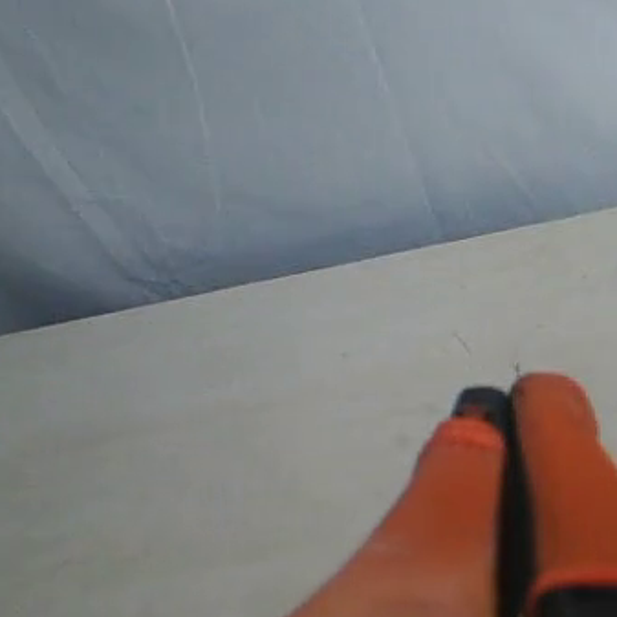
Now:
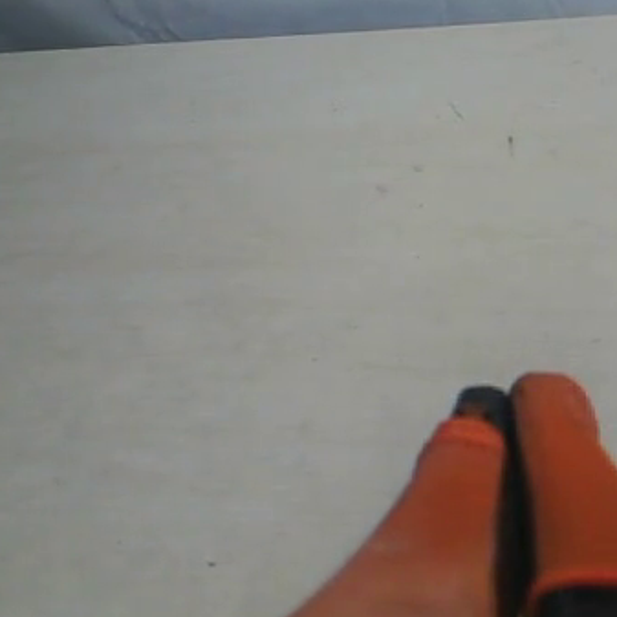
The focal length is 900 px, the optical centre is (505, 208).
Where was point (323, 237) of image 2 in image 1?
[354, 505]
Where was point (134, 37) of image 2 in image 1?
[145, 290]
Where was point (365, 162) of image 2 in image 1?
[383, 411]
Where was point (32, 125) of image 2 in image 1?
[60, 412]
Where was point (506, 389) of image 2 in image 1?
on the gripper
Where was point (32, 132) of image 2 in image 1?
[61, 420]
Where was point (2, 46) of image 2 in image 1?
[19, 316]
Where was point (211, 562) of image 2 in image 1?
out of view
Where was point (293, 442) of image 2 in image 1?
out of view
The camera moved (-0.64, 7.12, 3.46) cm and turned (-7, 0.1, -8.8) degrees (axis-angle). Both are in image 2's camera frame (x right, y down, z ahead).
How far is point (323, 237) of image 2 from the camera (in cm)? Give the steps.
Same point in image 1: (354, 505)
Lens distortion: small
Without the rotation = (354, 505) rotated by (7, -0.1, 8.8) degrees = (323, 362)
Shift in y = 362 − 237 = 125 px
Pixels from centre = 362 − 208 = 154 px
Depth = (focal length × move down − pixels from centre × move ahead) / shift = (900 × 7.12 − 154 × 3.46) / 125 = (6408 − 532.84) / 125 = 5875.16 / 125 = 47.0 cm
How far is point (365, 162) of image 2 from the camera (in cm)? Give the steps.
Same point in image 1: (383, 411)
Lens distortion: small
Without the rotation = (383, 411) rotated by (7, -0.1, 8.8) degrees = (363, 278)
Shift in y = 278 − 162 = 116 px
Pixels from centre = 278 − 208 = 70 px
Depth = (focal length × move down − pixels from centre × move ahead) / shift = (900 × 7.12 − 70 × 3.46) / 116 = (6408 − 242.2) / 116 = 6165.8 / 116 = 53.2 cm
